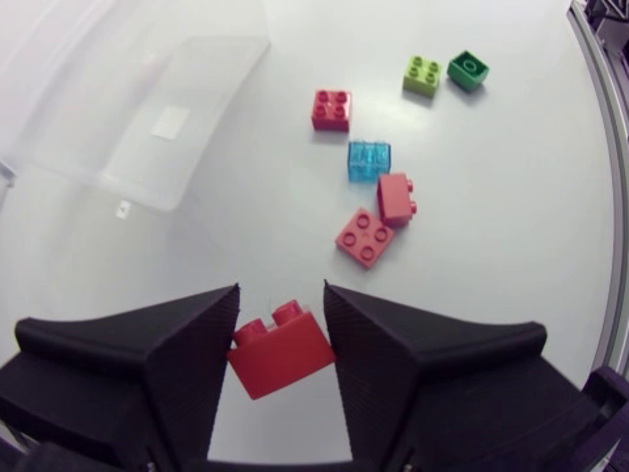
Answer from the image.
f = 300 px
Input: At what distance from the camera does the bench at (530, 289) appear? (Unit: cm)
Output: The bench at (530, 289) sits about 19.6 cm away.
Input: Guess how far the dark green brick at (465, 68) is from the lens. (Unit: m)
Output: Looks like 0.224 m.
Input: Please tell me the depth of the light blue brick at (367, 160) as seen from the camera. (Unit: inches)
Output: Around 8.1 in.
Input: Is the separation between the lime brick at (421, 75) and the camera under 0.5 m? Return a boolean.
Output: true
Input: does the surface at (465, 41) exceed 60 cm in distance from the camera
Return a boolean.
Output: false
